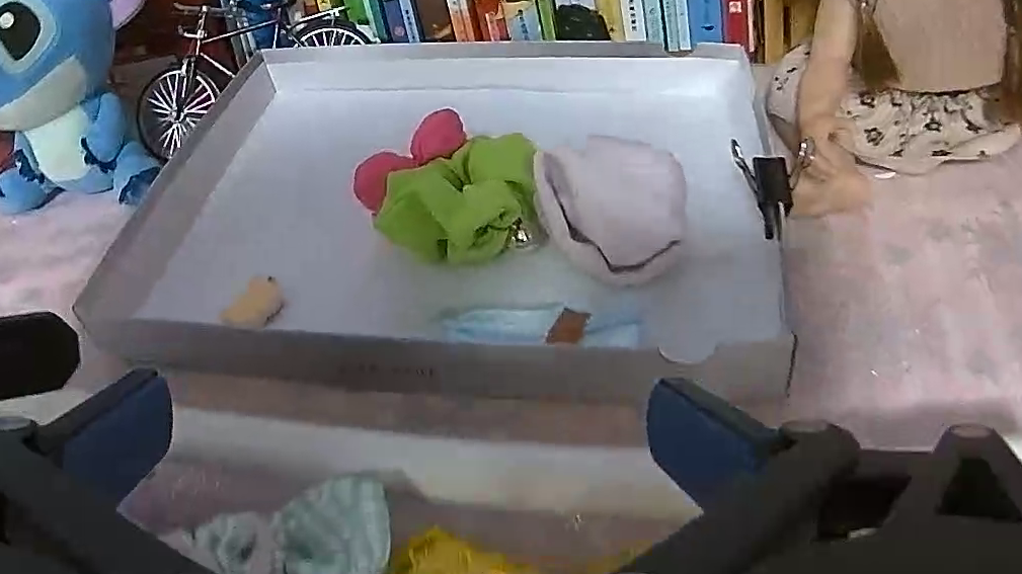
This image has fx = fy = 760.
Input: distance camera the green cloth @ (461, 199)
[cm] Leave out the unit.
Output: 30.8
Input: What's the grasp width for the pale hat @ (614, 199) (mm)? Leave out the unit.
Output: 60
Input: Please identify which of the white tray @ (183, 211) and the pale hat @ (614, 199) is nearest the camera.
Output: pale hat
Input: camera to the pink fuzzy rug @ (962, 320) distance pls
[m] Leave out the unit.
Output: 0.239
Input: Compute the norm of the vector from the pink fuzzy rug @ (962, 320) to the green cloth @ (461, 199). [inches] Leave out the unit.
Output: 8.5
